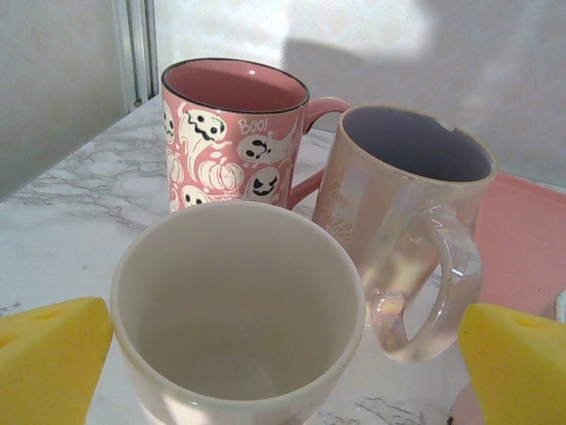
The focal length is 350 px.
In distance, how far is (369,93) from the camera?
448 mm

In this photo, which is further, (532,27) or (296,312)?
(532,27)

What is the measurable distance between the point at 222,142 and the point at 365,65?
0.32 m

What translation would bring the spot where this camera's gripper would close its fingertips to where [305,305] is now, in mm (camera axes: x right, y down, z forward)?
(8, 8, 42)

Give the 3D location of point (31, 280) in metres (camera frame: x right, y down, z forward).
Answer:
(-0.158, 0.044, 0.216)

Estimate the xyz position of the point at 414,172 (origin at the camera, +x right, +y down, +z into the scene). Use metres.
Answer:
(0.085, -0.025, 0.221)

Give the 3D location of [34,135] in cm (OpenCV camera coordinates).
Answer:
(-24.3, -7.4, 33.7)

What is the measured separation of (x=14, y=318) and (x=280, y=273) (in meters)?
0.09

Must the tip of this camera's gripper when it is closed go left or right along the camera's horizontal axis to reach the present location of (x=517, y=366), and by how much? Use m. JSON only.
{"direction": "right", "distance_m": 0.049}

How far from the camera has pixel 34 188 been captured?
0.28m

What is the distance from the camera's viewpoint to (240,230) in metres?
0.13

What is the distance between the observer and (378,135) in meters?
0.22

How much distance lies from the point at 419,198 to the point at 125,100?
1.476 ft

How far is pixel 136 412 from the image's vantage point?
0.17 meters

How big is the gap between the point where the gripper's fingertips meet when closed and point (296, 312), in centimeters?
4.9

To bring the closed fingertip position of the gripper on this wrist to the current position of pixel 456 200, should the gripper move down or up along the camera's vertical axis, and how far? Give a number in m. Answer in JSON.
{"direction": "up", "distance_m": 0.035}

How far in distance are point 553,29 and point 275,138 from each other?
378 millimetres

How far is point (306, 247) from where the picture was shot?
0.13 meters

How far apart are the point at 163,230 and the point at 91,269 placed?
0.466 ft

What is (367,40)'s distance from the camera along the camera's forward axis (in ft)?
1.35

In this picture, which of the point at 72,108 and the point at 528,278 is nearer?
the point at 528,278

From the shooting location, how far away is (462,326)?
0.310 feet

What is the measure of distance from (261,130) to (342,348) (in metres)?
0.12

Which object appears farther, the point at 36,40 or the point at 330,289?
the point at 36,40

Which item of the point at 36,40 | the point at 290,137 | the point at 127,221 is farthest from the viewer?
the point at 36,40

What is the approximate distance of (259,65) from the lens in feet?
0.78

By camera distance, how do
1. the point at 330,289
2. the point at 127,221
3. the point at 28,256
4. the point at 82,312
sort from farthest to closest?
the point at 127,221 > the point at 28,256 > the point at 330,289 > the point at 82,312
